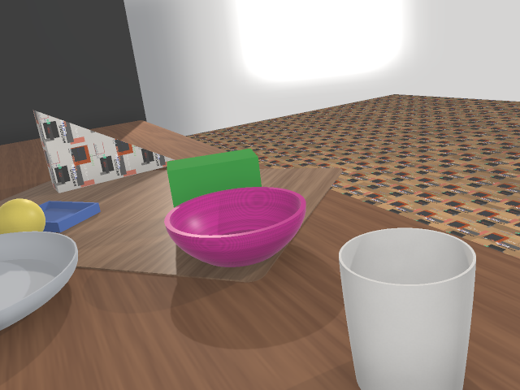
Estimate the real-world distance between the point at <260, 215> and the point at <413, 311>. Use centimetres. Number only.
23.7

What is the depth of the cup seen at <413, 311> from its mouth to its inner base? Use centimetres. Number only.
5.7

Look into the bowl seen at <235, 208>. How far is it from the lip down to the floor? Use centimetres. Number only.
3.1

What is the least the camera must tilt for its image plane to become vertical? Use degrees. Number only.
18

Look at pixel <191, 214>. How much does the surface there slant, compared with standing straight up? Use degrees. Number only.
22

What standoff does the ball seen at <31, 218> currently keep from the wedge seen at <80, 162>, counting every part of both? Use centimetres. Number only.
15.0

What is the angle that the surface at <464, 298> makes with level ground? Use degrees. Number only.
87

